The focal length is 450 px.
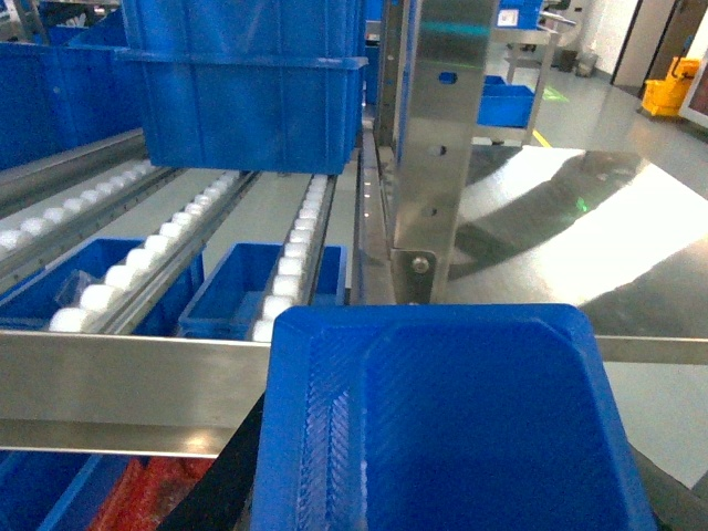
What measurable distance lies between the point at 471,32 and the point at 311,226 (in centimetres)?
27.6

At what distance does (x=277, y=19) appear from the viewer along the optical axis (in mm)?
605

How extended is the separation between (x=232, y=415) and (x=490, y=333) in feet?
0.83

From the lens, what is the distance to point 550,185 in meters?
0.83

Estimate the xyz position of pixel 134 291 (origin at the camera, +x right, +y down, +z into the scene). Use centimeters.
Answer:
(-19.3, 1.4, 37.4)

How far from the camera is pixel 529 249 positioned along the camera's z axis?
24.72 inches

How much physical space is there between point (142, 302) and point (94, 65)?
1.991 ft

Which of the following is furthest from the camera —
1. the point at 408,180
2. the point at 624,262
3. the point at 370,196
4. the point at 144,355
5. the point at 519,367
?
the point at 624,262

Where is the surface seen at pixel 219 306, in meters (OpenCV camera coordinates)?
(-0.367, 0.081, 1.132)

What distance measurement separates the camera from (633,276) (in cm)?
58.5

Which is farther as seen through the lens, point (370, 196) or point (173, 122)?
point (173, 122)

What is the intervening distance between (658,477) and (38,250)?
0.54 meters

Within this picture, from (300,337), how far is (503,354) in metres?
0.03

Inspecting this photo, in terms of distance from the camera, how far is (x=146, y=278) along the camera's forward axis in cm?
39.4

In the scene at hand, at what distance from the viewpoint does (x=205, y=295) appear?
1.06m

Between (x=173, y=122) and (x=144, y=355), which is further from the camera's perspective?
(x=173, y=122)

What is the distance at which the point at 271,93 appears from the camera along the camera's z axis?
2.113 ft

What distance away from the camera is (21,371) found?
0.27m

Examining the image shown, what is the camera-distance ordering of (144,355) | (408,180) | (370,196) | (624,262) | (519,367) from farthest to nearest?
(624,262) > (370,196) > (408,180) > (144,355) > (519,367)

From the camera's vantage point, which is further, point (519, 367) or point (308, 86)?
point (308, 86)

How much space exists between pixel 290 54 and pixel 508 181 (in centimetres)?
44.5

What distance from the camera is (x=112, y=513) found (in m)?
0.63

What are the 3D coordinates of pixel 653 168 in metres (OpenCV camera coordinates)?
(0.585, -0.217, 0.906)
